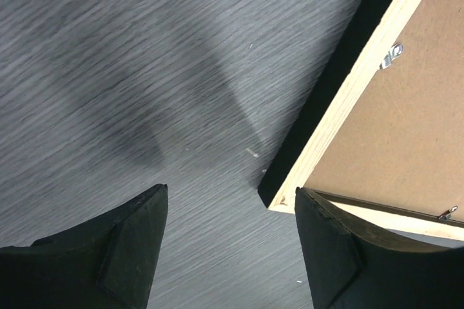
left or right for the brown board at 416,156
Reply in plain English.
Should be right.
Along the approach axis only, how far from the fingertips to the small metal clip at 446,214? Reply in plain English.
Still 4.4 centimetres.
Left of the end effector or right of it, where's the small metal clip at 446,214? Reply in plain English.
Right for the small metal clip at 446,214.
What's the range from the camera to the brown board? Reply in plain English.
The depth is 20.4 centimetres.
